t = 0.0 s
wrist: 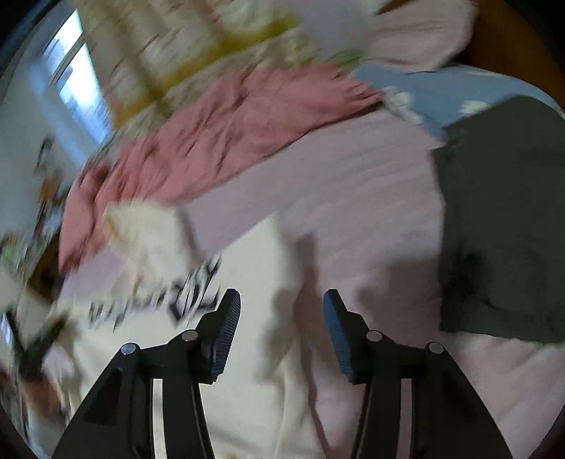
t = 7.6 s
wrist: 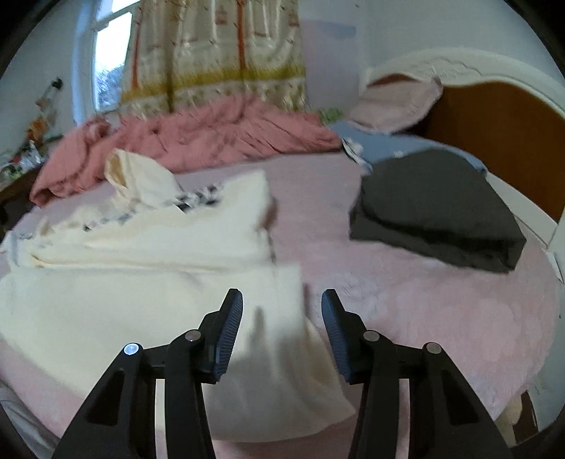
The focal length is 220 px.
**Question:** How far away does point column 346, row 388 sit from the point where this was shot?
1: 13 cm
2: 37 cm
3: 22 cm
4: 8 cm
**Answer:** 1: 13 cm

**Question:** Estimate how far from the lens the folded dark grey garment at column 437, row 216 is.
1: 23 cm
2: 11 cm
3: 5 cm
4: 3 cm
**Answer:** 1: 23 cm

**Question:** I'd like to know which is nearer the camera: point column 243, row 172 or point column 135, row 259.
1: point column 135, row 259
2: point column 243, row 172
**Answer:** 1: point column 135, row 259

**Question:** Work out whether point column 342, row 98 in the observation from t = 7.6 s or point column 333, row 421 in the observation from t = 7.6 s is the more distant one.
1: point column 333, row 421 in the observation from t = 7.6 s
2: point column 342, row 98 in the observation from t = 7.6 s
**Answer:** 2: point column 342, row 98 in the observation from t = 7.6 s

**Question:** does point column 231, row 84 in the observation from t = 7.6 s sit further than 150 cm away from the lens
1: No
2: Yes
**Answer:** 1: No

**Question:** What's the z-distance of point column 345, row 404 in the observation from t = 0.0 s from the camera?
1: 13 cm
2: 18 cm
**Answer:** 1: 13 cm

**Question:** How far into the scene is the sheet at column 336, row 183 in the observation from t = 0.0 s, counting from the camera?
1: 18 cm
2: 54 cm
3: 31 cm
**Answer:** 3: 31 cm

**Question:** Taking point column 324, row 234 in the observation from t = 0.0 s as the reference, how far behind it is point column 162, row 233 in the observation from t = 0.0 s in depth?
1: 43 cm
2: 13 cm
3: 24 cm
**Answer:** 2: 13 cm

